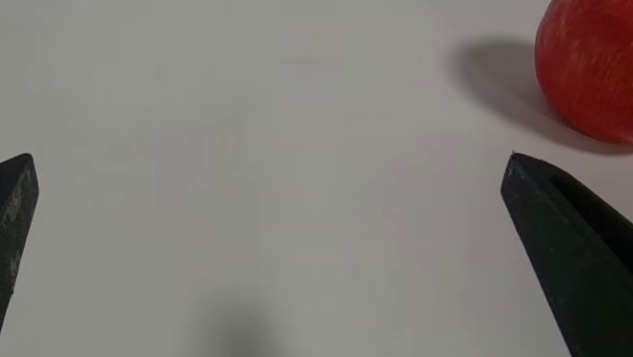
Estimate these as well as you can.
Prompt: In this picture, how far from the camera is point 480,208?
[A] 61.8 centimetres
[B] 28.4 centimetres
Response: [B] 28.4 centimetres

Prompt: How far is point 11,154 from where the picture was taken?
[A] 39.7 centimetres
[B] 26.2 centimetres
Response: [B] 26.2 centimetres

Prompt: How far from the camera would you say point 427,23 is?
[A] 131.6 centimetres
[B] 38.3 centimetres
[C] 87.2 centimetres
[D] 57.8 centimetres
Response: [B] 38.3 centimetres

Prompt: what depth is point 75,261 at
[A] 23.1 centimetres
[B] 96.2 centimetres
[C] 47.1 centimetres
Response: [A] 23.1 centimetres

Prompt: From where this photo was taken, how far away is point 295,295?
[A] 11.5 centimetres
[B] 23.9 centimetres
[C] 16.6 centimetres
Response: [B] 23.9 centimetres

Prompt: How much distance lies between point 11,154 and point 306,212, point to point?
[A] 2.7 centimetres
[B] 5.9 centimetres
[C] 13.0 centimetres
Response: [C] 13.0 centimetres

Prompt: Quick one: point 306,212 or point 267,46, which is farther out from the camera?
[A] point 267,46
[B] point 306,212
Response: [A] point 267,46

